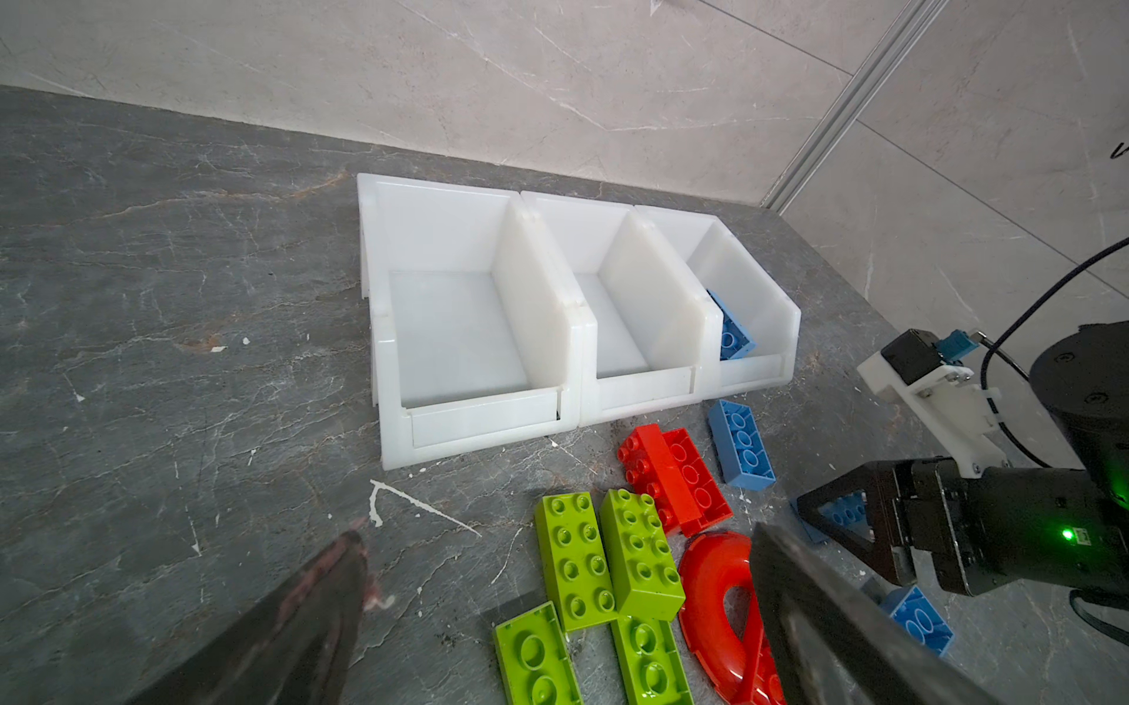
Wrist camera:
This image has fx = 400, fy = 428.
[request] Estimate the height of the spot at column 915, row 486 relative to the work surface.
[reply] ~9 centimeters
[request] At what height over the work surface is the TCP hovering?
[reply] ~14 centimeters
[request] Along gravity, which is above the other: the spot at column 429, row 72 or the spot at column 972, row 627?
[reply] the spot at column 429, row 72
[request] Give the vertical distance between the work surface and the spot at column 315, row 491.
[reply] ~0 centimeters
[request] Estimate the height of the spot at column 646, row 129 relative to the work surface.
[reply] ~7 centimeters
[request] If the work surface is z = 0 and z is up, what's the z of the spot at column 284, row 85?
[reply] ~3 centimeters
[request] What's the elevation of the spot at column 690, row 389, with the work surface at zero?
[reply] ~4 centimeters
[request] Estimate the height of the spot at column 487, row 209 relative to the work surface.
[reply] ~7 centimeters
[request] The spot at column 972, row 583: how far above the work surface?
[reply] ~9 centimeters
